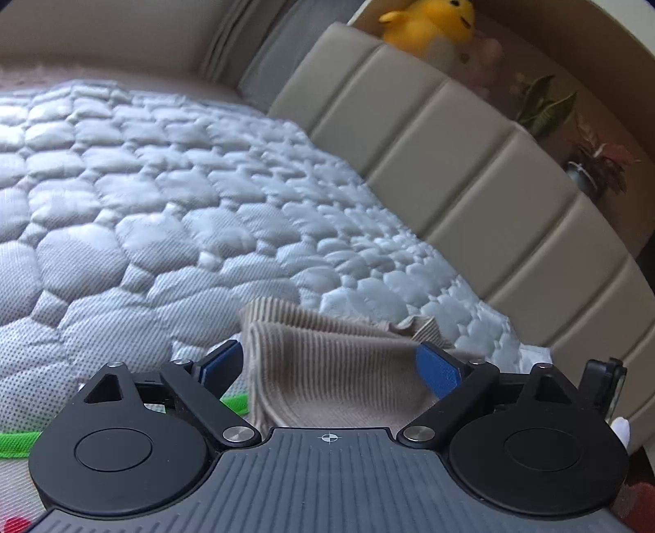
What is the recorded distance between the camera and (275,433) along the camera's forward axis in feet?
0.204

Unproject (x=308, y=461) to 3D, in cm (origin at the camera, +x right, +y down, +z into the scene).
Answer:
(-0.4, 3.8, 5.3)

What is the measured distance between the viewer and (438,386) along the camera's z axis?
0.117 m

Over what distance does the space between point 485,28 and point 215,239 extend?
4.112 feet

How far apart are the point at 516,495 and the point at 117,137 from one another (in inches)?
17.10

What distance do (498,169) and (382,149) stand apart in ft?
0.838

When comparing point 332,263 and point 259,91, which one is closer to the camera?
point 332,263

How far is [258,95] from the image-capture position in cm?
119.1

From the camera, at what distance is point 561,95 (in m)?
0.639

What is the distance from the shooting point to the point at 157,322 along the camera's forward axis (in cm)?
17.7

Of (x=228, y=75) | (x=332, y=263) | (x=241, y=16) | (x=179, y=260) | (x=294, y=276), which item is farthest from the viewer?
(x=228, y=75)

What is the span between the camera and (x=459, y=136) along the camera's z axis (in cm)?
54.7

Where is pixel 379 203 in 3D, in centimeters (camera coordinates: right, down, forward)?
(10.7, -14.4, 63.3)

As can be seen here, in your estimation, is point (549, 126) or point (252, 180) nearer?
point (252, 180)

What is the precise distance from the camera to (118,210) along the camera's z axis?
21.7cm

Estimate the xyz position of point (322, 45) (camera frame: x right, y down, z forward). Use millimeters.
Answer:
(-15, -584, 639)

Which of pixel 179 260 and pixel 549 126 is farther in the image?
pixel 549 126

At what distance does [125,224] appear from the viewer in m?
0.211

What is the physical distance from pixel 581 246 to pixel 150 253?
0.699 meters

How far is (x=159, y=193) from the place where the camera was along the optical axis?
0.263m

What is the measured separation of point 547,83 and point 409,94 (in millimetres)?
557

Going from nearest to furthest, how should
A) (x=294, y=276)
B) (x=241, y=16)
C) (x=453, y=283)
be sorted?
1. (x=294, y=276)
2. (x=453, y=283)
3. (x=241, y=16)

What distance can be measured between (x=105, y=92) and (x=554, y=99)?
113.9cm
